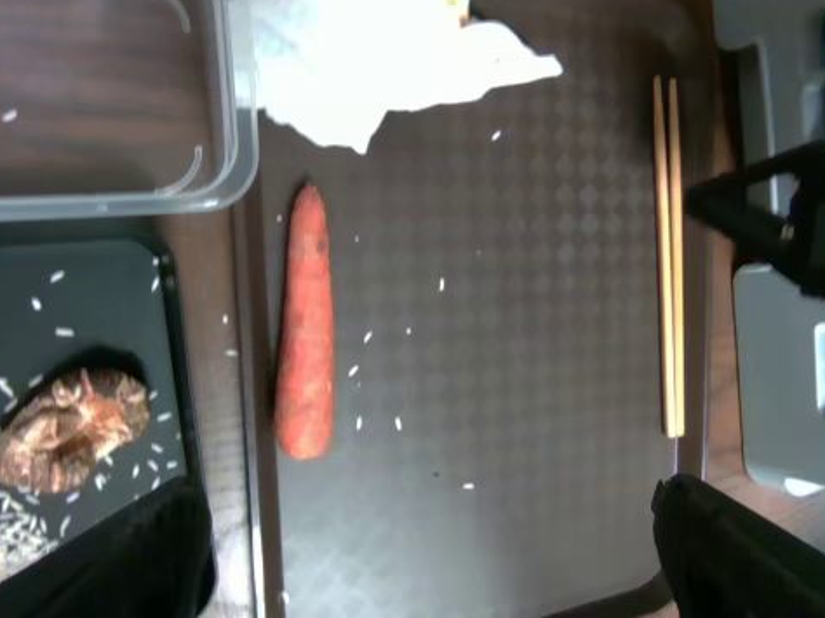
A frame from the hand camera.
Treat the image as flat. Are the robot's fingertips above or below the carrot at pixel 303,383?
Below
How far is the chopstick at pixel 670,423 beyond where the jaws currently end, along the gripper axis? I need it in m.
0.249 metres
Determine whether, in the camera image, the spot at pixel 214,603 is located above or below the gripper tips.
Below
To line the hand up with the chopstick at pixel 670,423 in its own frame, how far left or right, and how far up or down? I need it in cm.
Right: 16.4 centimetres, down: 17.6 centimetres
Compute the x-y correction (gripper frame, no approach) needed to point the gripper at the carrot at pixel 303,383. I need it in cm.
Left: 6.5 centimetres, down: 8.4 centimetres
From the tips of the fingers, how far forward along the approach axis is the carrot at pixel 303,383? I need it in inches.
6.4 inches
